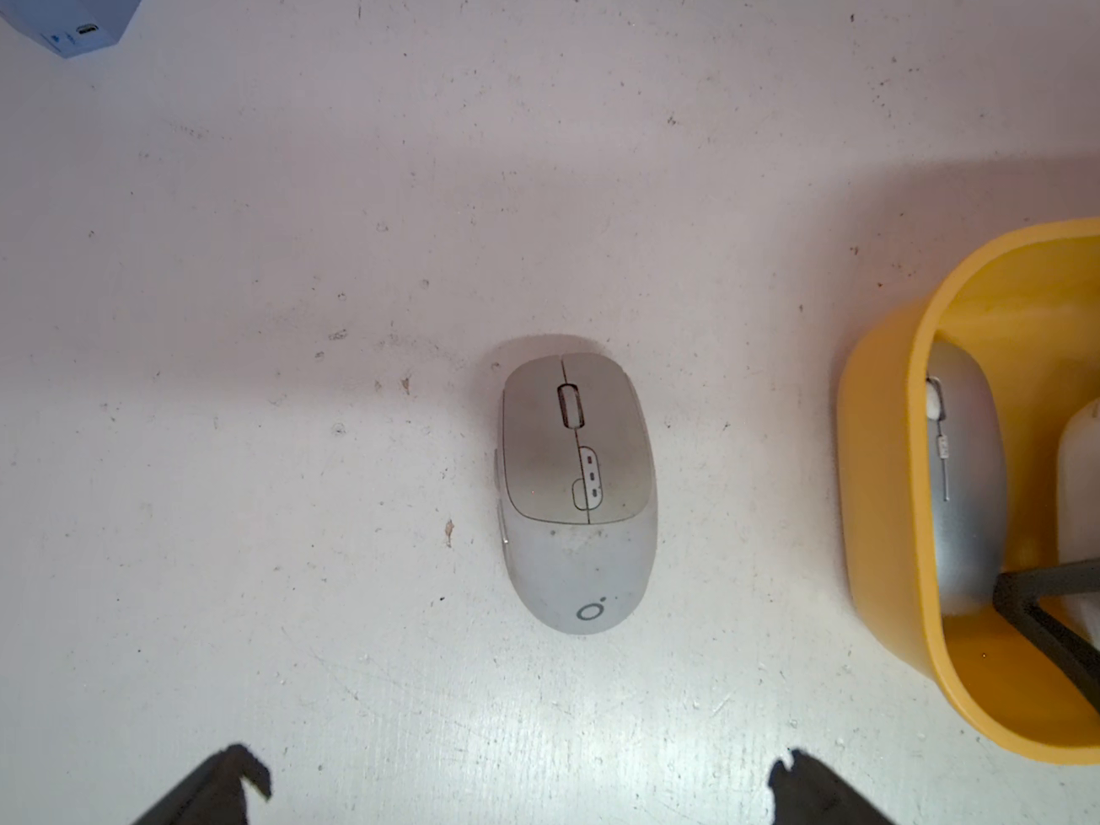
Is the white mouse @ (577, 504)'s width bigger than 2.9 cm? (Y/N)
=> Y
